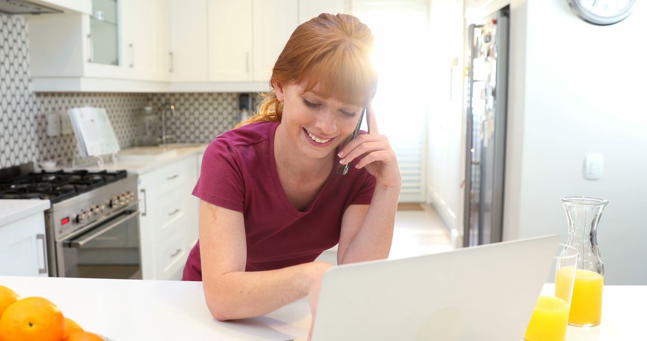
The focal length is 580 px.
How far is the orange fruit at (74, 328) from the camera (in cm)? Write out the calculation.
Opposite edges: (64, 317), (64, 338)
Actual span ≈ 2.9 cm
Span in pixels = 338 − 317 = 21 px
Distance from the camera = focal length × actual span / span in pixels = 580 × 2.9 / 21 = 80.1 cm
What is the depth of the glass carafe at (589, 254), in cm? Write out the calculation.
Opposite edges: (584, 196), (584, 326)
Actual span ≈ 23.4 cm
Span in pixels = 326 − 196 = 130 px
Distance from the camera = focal length × actual span / span in pixels = 580 × 23.4 / 130 = 104.4 cm
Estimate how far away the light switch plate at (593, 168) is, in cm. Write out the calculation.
Opposite edges: (593, 153), (593, 180)
Actual span ≈ 12.6 cm
Span in pixels = 180 − 153 = 27 px
Distance from the camera = focal length × actual span / span in pixels = 580 × 12.6 / 27 = 270.7 cm
